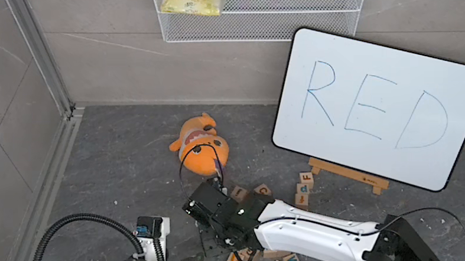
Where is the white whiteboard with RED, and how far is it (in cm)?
(345, 102), 97.3 cm
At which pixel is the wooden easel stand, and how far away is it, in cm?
(378, 184), 101.0 cm
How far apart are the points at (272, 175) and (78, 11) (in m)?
0.619
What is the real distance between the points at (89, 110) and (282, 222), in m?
0.816
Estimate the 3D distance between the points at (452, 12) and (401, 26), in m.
0.123
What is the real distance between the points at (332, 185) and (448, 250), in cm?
29.3
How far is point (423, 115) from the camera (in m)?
0.927
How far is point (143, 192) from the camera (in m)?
1.050
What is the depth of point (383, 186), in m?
1.009
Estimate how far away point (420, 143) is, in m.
0.949
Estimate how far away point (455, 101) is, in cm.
89.6
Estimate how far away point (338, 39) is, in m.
0.934
